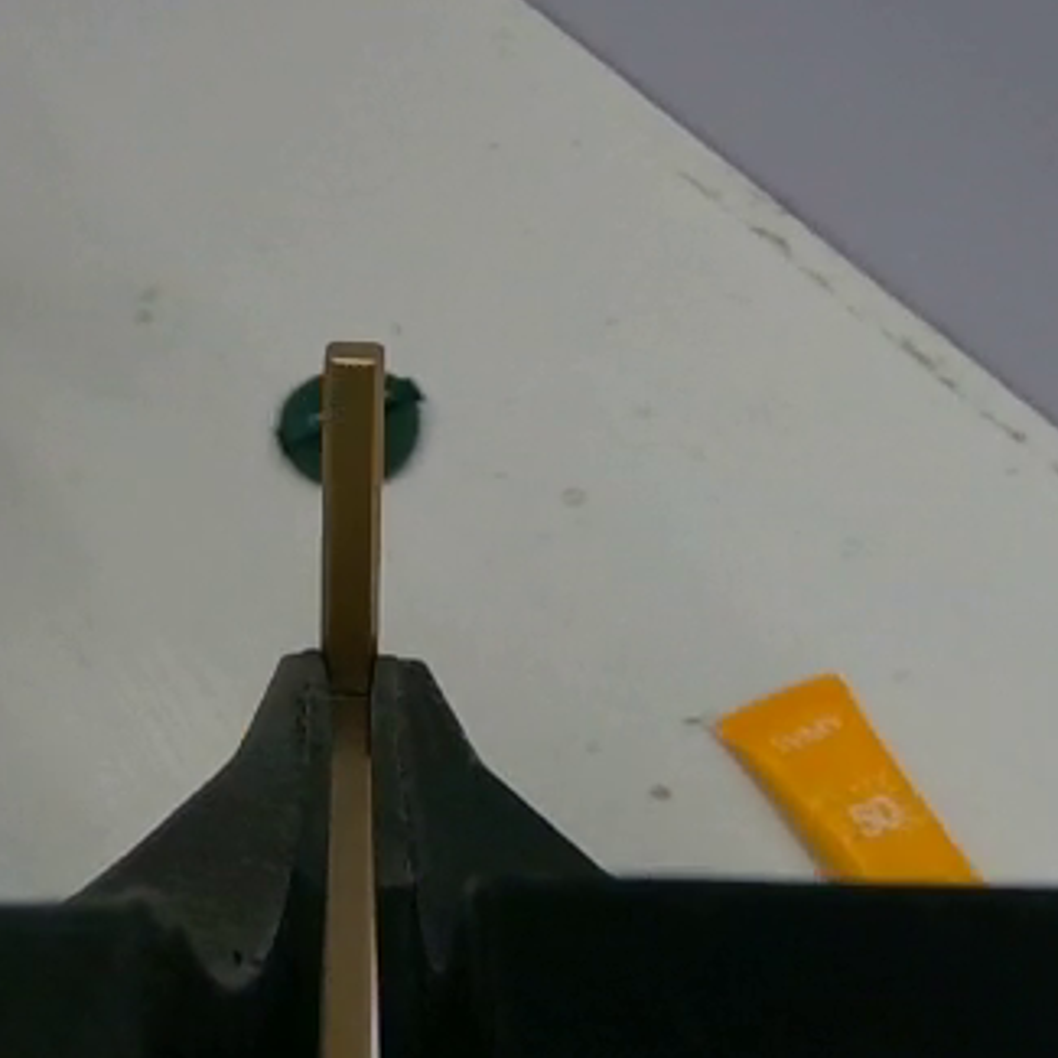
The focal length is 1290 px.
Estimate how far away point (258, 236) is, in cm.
51.8
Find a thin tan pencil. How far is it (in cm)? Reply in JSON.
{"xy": [349, 512], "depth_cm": 14.1}
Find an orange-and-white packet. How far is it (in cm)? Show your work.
Location: (851, 792)
Edges: (796, 835), (901, 763)
Apparent size = √((901 - 796)² + (835 - 763)²) = 127 px
Physical size ≈ 3.8 cm
Depth = focal length · physical size / apparent size = 1290 · 3.8 / 127 = 38.6 cm
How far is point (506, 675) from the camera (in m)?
0.408
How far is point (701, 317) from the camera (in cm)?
48.7
